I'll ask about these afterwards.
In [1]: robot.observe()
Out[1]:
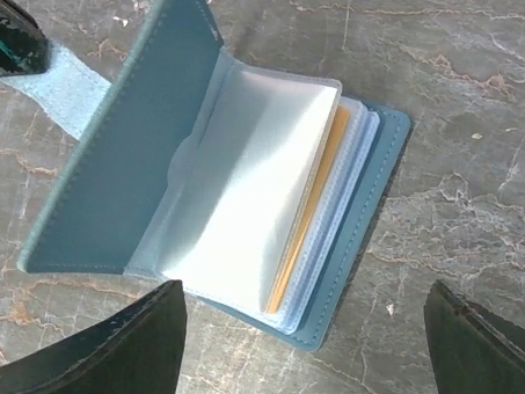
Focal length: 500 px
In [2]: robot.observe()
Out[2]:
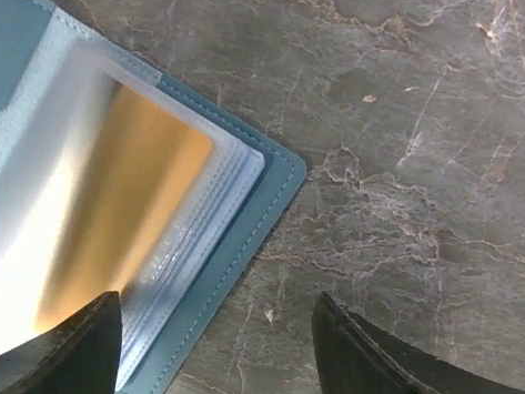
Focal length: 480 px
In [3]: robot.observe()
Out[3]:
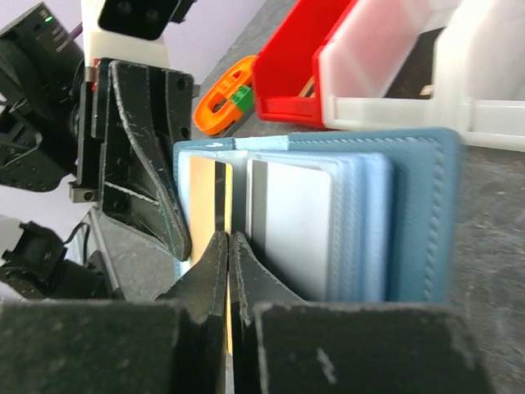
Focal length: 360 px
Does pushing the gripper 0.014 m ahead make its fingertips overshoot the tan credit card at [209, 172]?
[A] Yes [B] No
[B]
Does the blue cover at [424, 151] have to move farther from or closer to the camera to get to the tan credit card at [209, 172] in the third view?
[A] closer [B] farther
[B]
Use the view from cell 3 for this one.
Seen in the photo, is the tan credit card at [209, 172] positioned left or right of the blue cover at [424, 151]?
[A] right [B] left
[B]
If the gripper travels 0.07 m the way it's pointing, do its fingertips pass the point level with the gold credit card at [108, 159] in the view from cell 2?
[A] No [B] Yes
[B]
